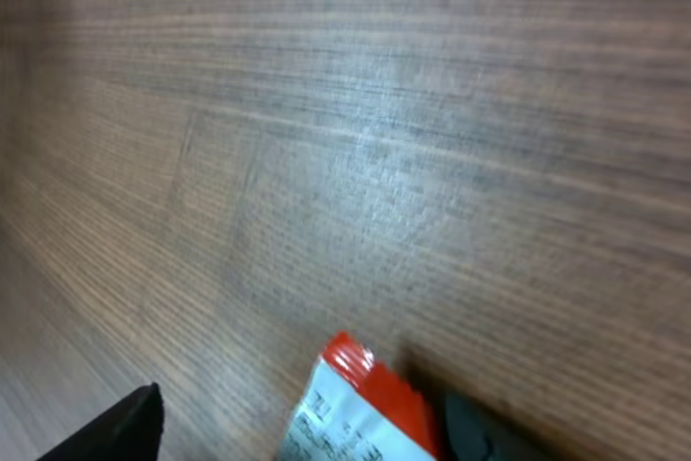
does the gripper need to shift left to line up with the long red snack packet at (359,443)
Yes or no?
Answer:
No.
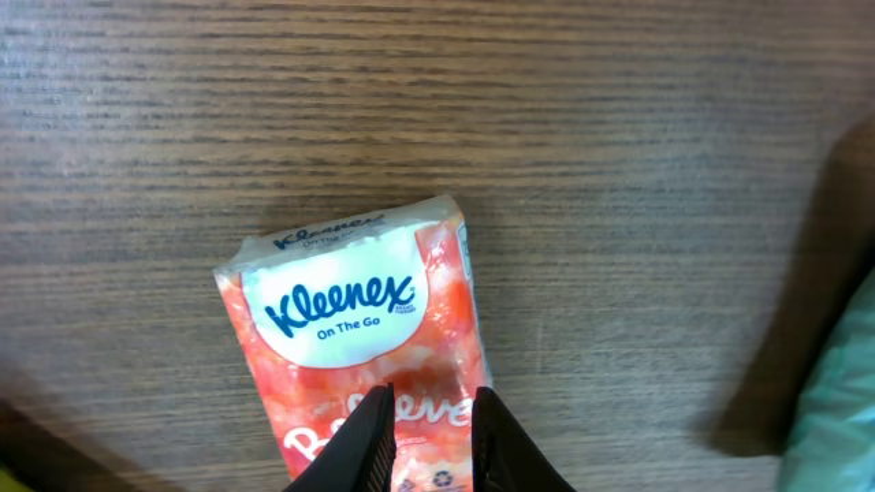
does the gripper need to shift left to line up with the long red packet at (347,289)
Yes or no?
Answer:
Yes.
